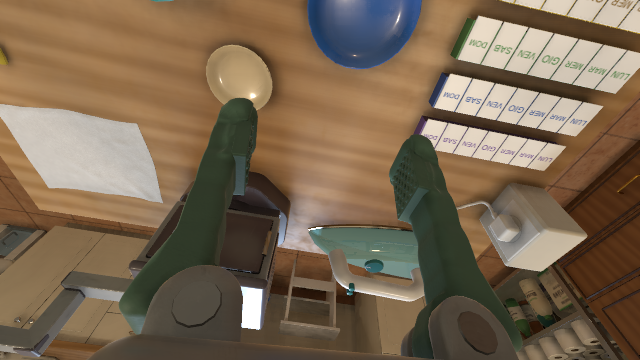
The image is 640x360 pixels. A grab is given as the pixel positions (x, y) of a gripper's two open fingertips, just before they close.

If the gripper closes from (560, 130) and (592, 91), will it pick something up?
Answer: No

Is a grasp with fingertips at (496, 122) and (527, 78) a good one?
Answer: Yes

